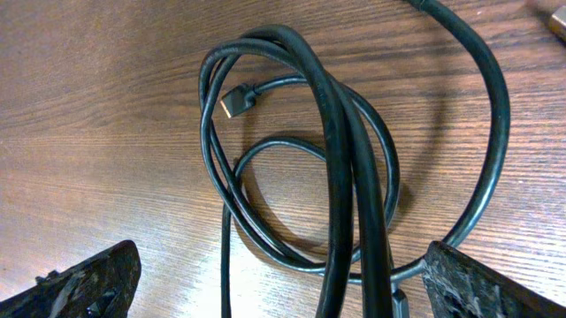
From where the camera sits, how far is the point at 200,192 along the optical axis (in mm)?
211

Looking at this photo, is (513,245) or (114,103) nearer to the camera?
(513,245)

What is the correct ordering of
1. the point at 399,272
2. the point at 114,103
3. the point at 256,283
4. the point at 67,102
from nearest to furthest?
the point at 399,272
the point at 256,283
the point at 114,103
the point at 67,102

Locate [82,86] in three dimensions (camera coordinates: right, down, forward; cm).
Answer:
(-19.0, -6.9, 27.3)

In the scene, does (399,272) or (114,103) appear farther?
(114,103)

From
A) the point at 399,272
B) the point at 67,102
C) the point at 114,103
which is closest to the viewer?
the point at 399,272

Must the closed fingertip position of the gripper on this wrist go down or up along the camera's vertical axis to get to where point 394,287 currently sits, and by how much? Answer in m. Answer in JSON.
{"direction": "down", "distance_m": 0.032}

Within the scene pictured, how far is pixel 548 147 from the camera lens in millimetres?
115

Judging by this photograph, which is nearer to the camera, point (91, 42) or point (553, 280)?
point (553, 280)

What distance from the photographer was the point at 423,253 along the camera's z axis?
0.464 feet

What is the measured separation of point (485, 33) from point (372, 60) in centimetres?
4.7

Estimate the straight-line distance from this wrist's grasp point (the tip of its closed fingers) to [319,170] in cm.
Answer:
7.8

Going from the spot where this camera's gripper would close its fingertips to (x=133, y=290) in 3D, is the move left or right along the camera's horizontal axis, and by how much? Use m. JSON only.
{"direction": "left", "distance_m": 0.047}

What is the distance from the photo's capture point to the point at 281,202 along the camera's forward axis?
178 mm

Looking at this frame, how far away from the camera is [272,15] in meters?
0.169

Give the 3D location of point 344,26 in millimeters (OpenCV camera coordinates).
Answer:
(33, -69, 150)

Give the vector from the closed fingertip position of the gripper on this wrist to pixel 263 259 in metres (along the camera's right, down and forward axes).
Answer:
(-0.011, 0.032, 0.094)

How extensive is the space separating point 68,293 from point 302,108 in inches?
5.19

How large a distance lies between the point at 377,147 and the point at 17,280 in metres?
0.510

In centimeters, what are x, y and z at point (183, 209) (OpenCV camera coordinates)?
(-7.5, 4.0, 22.1)

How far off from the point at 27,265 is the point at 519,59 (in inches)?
20.87

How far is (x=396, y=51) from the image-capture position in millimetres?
139

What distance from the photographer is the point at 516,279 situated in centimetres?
12.4

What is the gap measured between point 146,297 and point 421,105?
10.52 inches

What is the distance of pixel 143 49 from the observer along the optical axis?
0.744 ft

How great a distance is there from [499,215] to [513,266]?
0.023 metres

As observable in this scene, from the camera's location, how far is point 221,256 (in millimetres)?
200
